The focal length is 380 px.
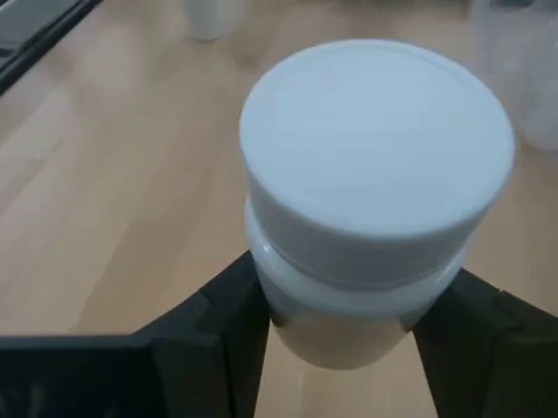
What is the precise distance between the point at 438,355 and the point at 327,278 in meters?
0.040

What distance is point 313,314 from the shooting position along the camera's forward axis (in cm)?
6.3

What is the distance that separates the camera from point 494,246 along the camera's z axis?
0.259 metres

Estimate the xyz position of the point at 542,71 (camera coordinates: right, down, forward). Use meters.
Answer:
(0.220, -0.115, 0.303)

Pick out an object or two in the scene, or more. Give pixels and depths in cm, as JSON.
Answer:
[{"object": "pill bottle", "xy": [377, 185], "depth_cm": 4.6}]

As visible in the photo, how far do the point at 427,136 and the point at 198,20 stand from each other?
0.424 m

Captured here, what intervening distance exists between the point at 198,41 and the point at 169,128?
0.147 m

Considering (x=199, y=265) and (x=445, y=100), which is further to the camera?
(x=199, y=265)

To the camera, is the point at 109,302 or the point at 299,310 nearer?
the point at 299,310

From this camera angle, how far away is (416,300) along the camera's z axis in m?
0.060

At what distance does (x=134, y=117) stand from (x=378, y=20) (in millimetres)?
309

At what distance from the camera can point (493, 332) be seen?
60 millimetres

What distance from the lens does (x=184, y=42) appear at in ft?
1.398

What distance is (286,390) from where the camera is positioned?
206 millimetres

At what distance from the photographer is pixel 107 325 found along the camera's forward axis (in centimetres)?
23.2

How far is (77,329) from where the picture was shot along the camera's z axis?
231 millimetres

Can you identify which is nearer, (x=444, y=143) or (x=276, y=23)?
(x=444, y=143)

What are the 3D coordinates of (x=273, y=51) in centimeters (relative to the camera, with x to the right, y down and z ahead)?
(-0.5, -17.2, 41.3)
